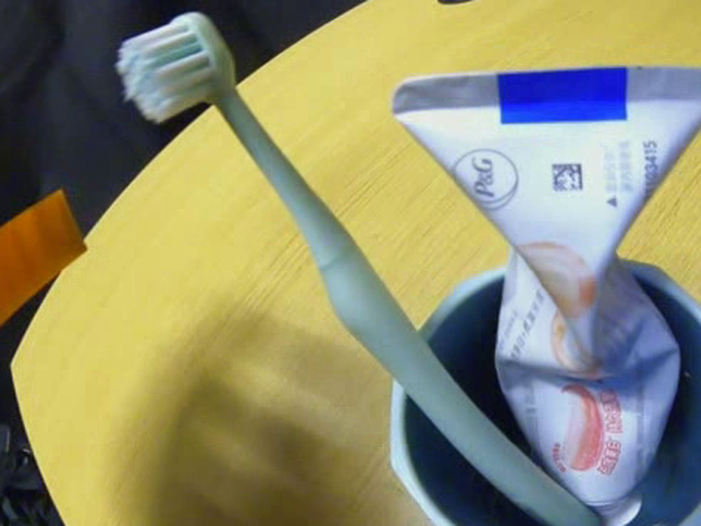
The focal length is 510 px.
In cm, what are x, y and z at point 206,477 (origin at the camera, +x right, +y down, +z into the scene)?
(-10.0, 13.3, 27.1)

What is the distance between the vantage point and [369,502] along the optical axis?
8.30 inches

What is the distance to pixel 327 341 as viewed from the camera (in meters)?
0.27

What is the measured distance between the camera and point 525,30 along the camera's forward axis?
0.37 m

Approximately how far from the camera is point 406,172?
0.31 m

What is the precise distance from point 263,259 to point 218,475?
0.15 m

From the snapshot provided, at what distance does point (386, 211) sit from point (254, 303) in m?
0.10

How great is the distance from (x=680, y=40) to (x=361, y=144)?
0.841ft

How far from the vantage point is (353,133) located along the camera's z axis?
0.36 m

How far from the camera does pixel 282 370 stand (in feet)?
0.90

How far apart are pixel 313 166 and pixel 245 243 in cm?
7.7

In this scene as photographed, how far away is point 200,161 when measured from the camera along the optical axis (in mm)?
452

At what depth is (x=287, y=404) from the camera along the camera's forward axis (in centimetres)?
26.2

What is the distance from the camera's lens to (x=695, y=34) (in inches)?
11.32

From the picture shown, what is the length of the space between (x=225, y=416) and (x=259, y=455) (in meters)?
0.04

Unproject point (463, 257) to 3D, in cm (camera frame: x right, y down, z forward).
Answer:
(5.9, -0.3, 25.7)

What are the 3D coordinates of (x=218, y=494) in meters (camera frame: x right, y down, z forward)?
(-0.092, 0.141, 0.260)

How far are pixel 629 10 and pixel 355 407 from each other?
41.3cm
